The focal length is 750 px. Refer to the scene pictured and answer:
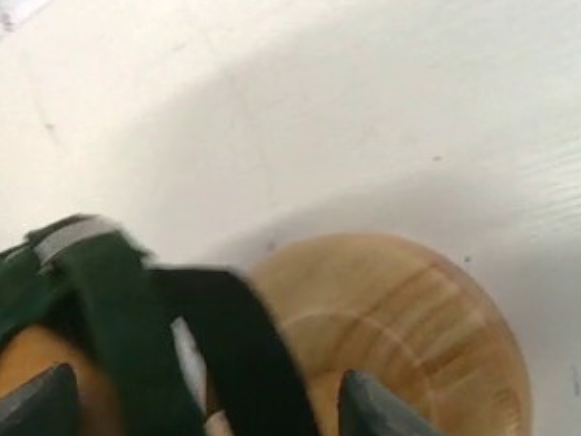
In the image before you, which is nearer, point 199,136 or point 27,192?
point 199,136

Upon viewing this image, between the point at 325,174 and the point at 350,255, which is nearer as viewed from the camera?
the point at 350,255

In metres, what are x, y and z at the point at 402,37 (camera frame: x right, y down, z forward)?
(0.048, -0.077, 0.337)

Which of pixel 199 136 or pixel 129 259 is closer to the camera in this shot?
pixel 129 259

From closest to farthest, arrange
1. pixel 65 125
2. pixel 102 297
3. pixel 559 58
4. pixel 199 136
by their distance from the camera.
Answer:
pixel 102 297, pixel 559 58, pixel 199 136, pixel 65 125

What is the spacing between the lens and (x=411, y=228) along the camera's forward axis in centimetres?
33.6

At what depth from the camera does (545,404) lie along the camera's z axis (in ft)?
1.011

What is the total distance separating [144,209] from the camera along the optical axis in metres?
0.411

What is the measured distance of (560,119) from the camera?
305 millimetres

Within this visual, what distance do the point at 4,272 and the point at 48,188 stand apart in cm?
29.0

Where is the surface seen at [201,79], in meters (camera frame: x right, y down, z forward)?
(-0.046, -0.070, 0.390)

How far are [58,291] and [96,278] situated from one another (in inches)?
0.42

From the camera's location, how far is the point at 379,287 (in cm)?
31.9

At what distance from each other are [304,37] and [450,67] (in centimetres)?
7.2

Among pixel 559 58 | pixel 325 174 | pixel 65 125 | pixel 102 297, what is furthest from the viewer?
pixel 65 125

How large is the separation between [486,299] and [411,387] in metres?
0.048

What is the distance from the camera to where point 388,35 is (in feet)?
1.117

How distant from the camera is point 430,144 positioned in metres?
0.331

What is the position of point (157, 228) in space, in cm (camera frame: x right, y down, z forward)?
(-7.3, 0.6, 40.7)

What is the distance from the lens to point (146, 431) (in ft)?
0.458

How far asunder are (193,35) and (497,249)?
0.187 metres

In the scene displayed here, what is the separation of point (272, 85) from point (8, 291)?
22.7 cm

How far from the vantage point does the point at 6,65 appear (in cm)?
46.2
